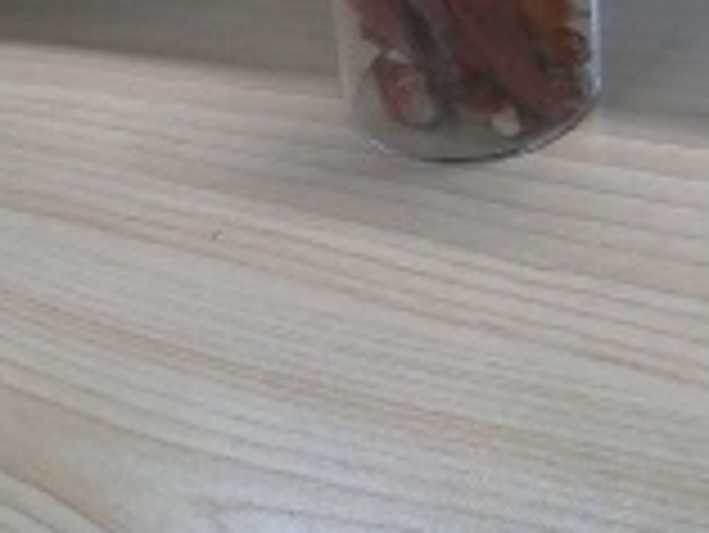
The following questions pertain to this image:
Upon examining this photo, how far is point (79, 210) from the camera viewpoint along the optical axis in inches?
8.31

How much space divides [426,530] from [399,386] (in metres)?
0.026

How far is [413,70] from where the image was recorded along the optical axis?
0.595 ft

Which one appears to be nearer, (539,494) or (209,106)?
(539,494)

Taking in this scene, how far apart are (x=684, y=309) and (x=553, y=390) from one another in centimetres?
2.6

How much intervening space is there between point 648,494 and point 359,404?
43 mm

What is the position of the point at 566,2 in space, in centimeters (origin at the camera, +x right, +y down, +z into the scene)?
(3.8, -4.8, 18.1)

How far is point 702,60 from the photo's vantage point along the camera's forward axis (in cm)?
21.1

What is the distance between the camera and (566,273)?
17.3 cm

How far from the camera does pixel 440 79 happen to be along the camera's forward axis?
18.2 cm

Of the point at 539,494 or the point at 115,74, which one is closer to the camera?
the point at 539,494

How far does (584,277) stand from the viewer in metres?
0.171

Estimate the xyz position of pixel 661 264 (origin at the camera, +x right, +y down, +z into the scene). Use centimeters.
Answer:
(5.0, -0.1, 17.1)

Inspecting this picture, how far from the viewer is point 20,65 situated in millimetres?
266

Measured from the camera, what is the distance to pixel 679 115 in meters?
0.199

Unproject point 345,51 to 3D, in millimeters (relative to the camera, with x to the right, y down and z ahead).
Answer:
(-2, -42, 192)

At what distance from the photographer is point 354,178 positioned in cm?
20.2

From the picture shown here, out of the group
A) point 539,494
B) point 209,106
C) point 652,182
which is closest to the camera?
point 539,494

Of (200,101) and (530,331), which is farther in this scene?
(200,101)

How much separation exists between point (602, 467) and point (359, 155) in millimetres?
87

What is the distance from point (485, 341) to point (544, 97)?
52mm

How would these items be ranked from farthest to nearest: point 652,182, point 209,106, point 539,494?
point 209,106 > point 652,182 > point 539,494

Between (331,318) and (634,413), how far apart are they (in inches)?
2.02
